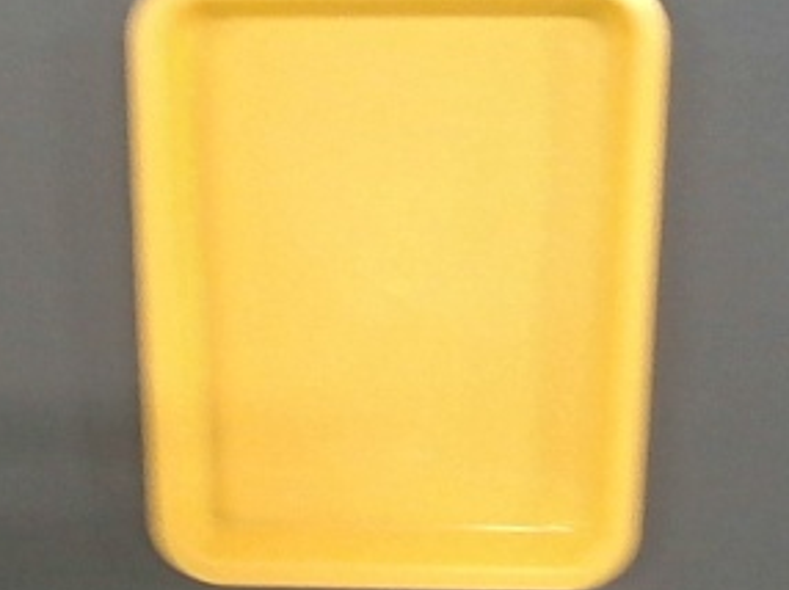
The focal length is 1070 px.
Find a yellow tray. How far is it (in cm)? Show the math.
Pixel: (393, 268)
Edge pixels: (136, 278), (657, 278)
Span in pixels = 657 - 136 = 521 px
Physical span ≈ 27.1 cm
Depth = focal length × physical span / span in pixels = 1070 × 27.1 / 521 = 55.7 cm
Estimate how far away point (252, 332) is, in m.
0.59
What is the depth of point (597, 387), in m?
0.59
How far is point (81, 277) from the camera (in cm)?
59.6
